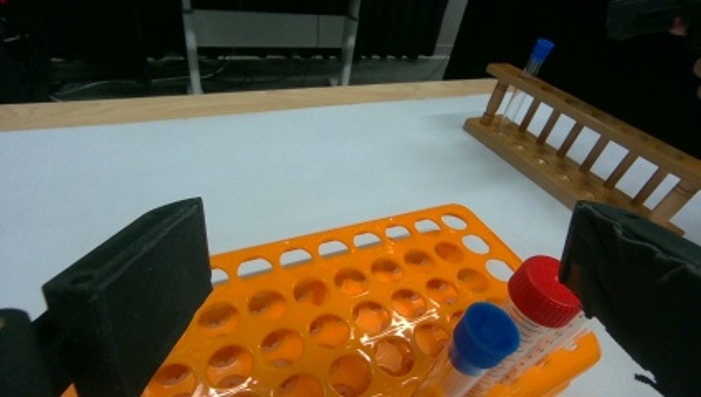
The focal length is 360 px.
[request] Quick question, how long is the blue cap near <485, 334>?
[reply] 2 centimetres
[request] When you look at this picture and think about how far things are from the camera, which would you say is nearer, the orange plastic rack near <324, 326> or the blue-capped test tube near <544, 45>?
[reply] The orange plastic rack
[request] Length of the straight line joining the blue cap near <485, 334> and the blue-capped test tube near <544, 45>?
[reply] 36 centimetres
